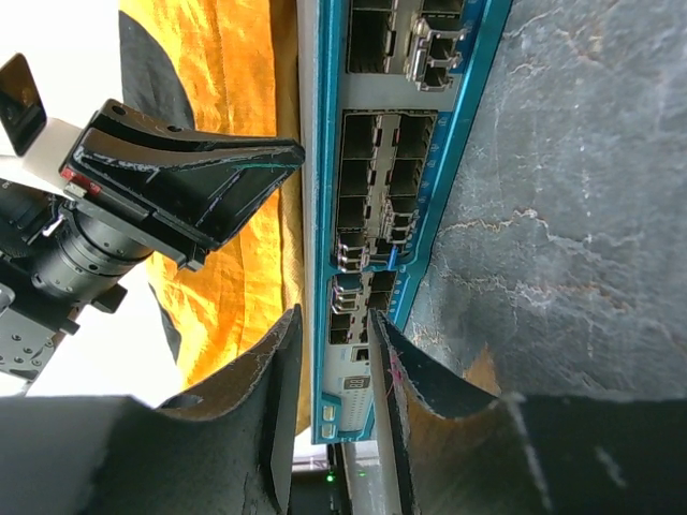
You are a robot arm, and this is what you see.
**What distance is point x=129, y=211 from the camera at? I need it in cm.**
24.9 centimetres.

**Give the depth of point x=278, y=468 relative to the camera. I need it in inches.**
That's 3.3 inches.

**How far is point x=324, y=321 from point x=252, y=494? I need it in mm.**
Just about 117 millimetres.

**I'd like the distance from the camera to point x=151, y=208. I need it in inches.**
The camera is 9.9 inches from point x=151, y=208.

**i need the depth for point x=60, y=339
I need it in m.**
Roughly 0.322 metres.

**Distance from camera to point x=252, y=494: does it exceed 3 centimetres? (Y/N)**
Y

